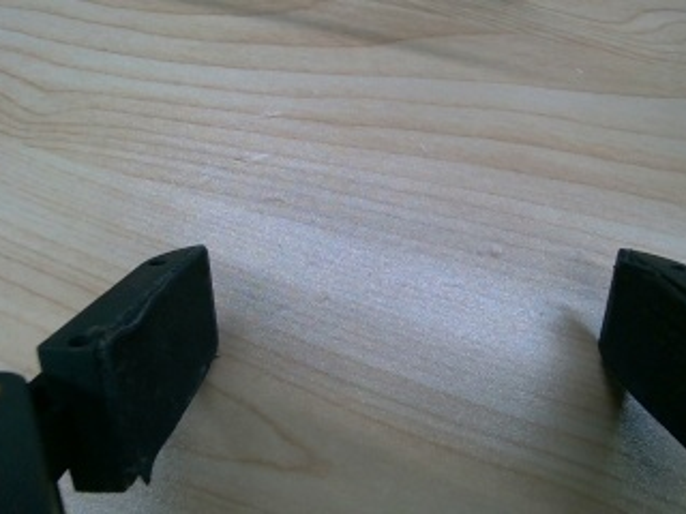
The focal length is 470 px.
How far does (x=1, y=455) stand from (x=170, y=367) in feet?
0.08

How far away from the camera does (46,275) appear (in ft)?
0.36

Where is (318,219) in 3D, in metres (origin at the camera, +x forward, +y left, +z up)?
(0.114, 0.006, 0.009)

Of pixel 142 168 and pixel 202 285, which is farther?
pixel 142 168

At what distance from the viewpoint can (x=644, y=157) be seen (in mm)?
118

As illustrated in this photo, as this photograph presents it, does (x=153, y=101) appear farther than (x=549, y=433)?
Yes

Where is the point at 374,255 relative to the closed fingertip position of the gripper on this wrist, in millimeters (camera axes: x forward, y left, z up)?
(-2, 8, 7)

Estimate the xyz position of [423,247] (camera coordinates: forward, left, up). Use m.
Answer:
(0.110, -0.019, 0.002)

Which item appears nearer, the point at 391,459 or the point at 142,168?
the point at 391,459

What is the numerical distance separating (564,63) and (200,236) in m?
0.12

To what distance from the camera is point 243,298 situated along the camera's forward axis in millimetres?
106

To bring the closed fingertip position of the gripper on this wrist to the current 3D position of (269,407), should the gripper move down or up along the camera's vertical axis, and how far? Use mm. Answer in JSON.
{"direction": "down", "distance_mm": 24}

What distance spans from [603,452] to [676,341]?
0.115ft

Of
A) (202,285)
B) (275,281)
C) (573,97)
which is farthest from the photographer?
(573,97)

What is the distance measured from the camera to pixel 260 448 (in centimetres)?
9.2

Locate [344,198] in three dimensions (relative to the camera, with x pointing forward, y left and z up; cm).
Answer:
(11.7, 0.0, 1.5)

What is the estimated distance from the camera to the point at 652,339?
0.07 meters

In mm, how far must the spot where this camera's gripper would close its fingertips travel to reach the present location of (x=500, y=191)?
34

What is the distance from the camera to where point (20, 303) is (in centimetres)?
10.8

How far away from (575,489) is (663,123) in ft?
0.33

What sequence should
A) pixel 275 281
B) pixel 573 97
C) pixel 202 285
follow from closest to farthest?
pixel 202 285
pixel 275 281
pixel 573 97

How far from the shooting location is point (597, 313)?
100 millimetres

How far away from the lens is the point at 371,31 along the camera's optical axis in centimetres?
14.4

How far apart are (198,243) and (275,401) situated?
0.04 meters

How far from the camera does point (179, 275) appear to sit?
7.5cm

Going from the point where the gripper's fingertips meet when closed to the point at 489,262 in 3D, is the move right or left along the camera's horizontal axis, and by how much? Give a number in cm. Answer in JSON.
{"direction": "right", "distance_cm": 1.9}
